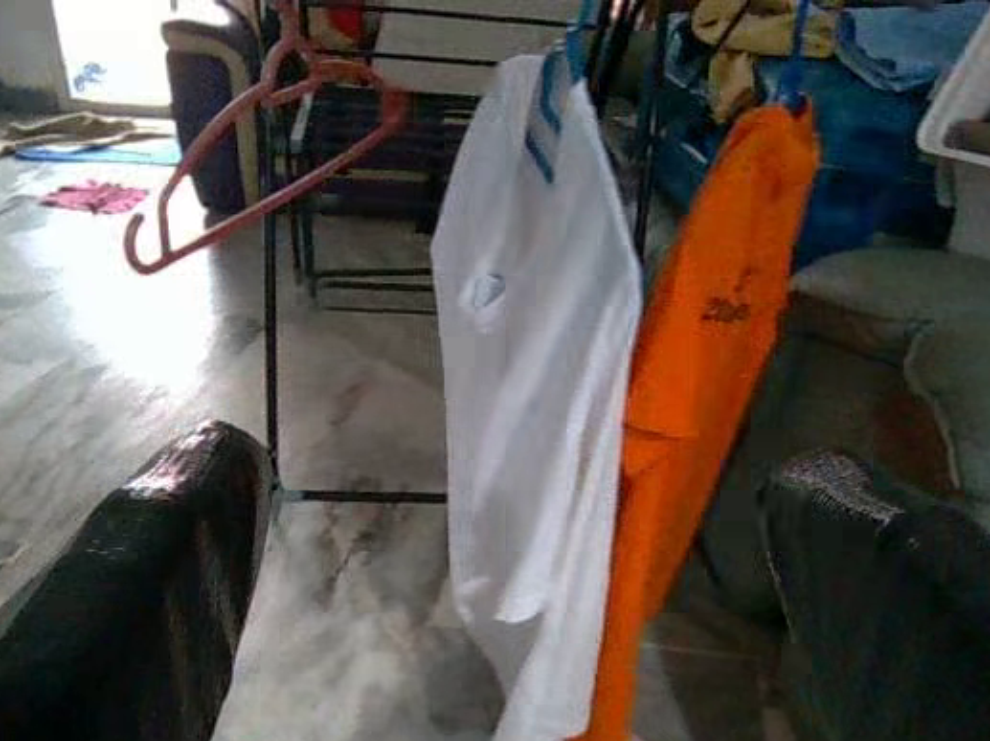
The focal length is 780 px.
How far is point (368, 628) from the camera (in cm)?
105.4
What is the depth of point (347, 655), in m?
1.019
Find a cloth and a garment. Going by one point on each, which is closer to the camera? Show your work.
Cloth: pixel (535, 267), depth ~ 61.2 cm
Garment: pixel (897, 46), depth ~ 91.4 cm
Comparison: 61.2 < 91.4
Closer: cloth
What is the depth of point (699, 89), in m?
1.151
